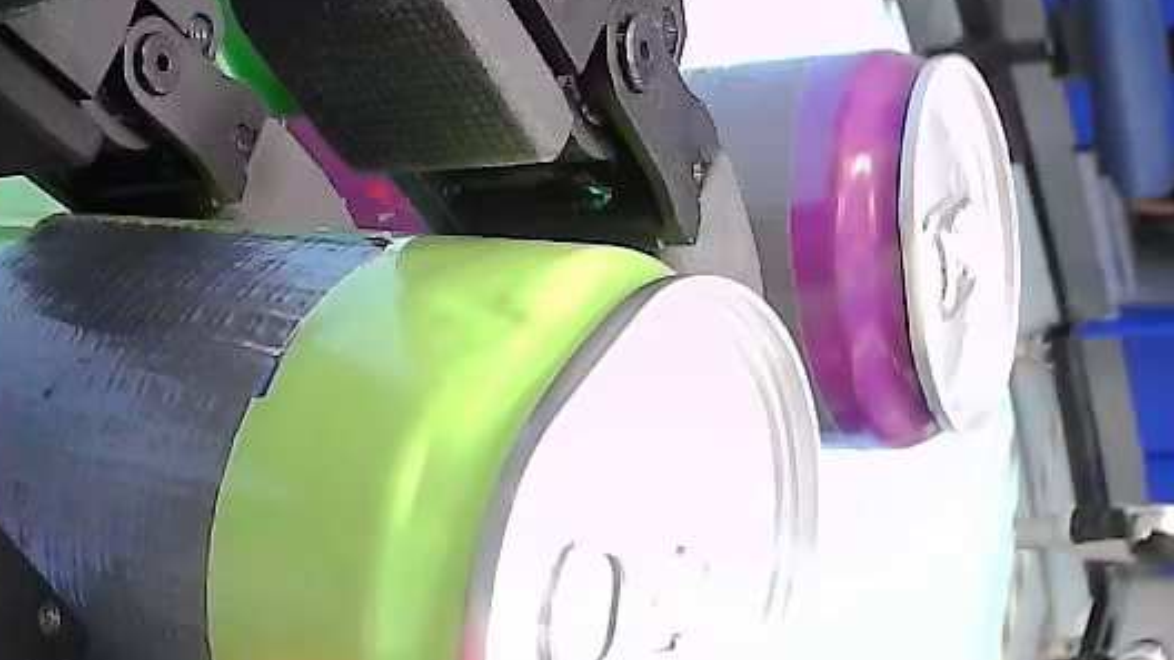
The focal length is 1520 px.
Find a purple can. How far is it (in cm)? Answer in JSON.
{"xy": [872, 156], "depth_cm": 18.8}
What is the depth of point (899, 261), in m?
0.19
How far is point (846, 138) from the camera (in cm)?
19.0
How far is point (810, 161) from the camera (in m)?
0.19
